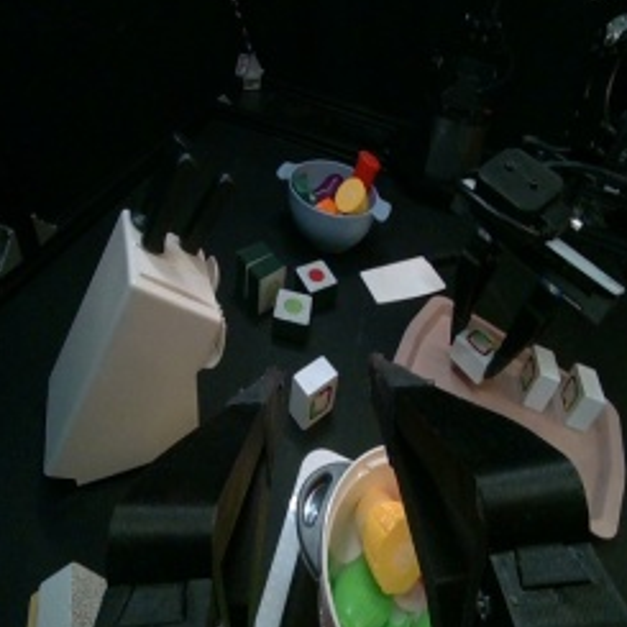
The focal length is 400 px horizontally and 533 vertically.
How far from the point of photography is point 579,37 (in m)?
0.718

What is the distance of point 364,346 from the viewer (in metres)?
0.463

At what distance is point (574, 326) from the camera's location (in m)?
0.546

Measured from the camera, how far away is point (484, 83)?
0.661 metres

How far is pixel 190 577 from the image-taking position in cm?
5.8

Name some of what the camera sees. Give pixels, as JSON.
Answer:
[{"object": "pot", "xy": [318, 515]}]
